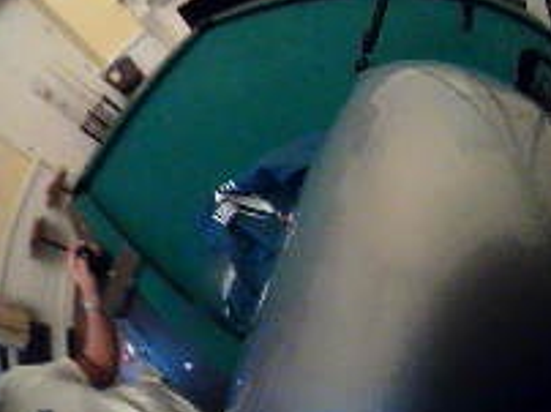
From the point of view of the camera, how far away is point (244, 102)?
1.666 feet

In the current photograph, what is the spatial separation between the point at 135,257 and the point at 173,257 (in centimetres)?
8.0

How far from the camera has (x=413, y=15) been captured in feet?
1.427

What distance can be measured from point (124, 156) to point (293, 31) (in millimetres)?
778

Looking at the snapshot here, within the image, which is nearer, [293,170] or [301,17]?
[293,170]

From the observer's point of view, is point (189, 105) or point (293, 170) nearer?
point (293, 170)

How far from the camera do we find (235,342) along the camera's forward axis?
0.256 meters

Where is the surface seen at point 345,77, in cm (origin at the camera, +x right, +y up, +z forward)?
(16.8, 29.0, 42.3)

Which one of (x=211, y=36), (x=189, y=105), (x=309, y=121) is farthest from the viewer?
(x=211, y=36)

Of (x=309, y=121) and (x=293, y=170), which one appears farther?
(x=309, y=121)

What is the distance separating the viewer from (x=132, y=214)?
1.622ft

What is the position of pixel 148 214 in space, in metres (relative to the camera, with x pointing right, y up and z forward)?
(-0.311, -0.028, 0.469)

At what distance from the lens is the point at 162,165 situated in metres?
0.527

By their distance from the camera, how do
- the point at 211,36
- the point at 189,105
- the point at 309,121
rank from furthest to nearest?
the point at 211,36 → the point at 189,105 → the point at 309,121

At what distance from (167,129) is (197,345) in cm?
60.5

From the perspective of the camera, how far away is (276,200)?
0.928ft

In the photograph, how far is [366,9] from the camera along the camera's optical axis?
1.696 ft

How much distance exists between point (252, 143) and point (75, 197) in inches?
34.27

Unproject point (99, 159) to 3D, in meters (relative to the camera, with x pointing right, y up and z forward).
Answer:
(-0.763, 0.182, 0.715)

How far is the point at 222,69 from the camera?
2.091 feet

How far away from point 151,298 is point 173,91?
2.528 ft

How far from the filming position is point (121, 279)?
0.346 meters

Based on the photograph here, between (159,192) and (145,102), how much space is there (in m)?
0.619
